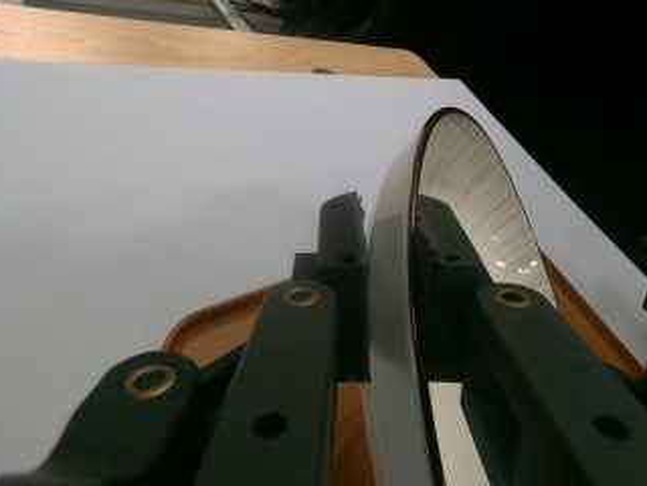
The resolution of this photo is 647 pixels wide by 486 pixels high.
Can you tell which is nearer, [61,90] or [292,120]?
[61,90]

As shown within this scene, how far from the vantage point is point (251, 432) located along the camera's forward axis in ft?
0.165

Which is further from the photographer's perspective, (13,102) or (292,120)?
(292,120)

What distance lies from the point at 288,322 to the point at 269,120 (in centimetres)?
35.2

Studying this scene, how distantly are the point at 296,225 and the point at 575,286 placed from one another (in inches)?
12.56

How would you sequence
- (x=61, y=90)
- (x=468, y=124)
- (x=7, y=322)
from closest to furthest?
(x=468, y=124) < (x=7, y=322) < (x=61, y=90)

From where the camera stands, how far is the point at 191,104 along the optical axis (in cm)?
36.6

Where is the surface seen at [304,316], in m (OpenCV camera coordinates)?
(-0.003, 0.012, 0.072)

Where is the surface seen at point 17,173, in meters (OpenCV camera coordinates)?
(-0.176, -0.040, 0.264)

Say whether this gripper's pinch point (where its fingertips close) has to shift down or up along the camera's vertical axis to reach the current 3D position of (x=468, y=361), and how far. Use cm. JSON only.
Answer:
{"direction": "down", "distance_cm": 2.7}

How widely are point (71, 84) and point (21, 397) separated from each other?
0.228 m

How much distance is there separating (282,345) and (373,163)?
1.240 ft

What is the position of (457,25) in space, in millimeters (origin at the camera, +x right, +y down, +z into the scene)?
(429, -691, 1364)

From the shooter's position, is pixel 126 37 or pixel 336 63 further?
pixel 336 63

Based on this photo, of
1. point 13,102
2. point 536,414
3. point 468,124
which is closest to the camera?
point 536,414

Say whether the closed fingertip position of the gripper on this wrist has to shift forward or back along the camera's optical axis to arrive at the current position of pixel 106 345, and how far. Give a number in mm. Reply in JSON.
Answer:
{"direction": "forward", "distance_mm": 118}

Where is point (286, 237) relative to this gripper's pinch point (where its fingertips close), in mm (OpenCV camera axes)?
(-38, 1, 213)

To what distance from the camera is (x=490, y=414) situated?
0.072 meters

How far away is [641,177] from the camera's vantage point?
1.007m

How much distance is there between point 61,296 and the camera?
23.2 cm

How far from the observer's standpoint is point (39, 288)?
23.0 cm

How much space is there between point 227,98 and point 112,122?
0.351 ft

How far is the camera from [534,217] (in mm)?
505

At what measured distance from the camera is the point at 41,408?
19.8 centimetres

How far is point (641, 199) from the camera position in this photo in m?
1.012

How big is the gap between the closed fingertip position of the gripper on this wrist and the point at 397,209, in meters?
0.009
